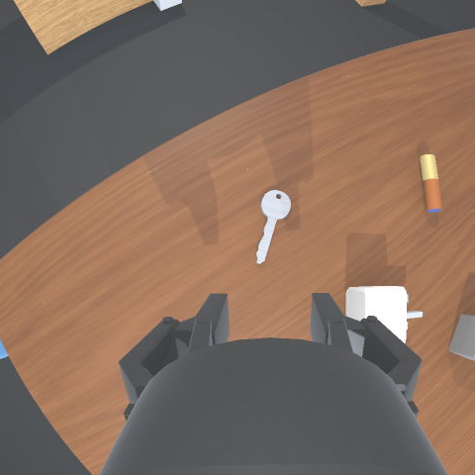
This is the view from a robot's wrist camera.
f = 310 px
[INFO] the charger left-right relation to gripper: Right
[INFO] hand-cam up/down offset from the tool axis to the battery: Up: 7 centimeters
[INFO] gripper tip distance to the key: 8 centimeters
[INFO] the battery horizontal side vs hand: Right
